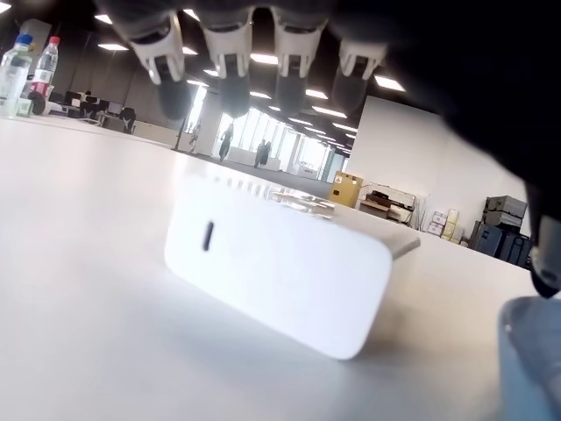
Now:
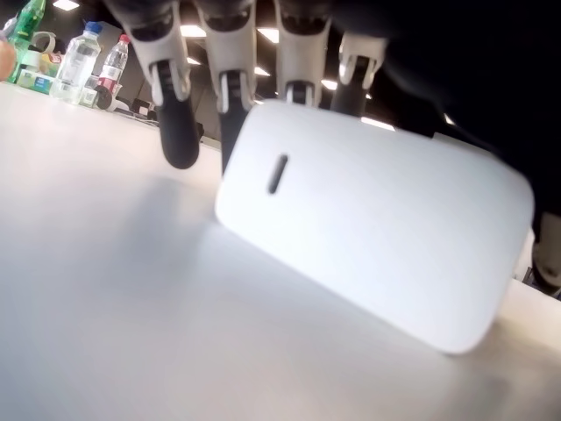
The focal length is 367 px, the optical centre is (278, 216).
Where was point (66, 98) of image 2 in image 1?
[4, 114]
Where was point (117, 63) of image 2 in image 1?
[48, 66]
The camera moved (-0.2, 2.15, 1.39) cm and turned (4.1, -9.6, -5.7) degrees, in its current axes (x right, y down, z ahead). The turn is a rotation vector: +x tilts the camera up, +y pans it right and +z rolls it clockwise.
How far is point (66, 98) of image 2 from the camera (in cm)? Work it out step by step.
Match in image 1: (4, 114)
Lens distortion: too large to triangulate
Depth ~ 52.2 cm
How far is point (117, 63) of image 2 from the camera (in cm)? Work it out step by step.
Match in image 1: (48, 66)
Lens distortion: too large to triangulate
Depth ~ 97.3 cm
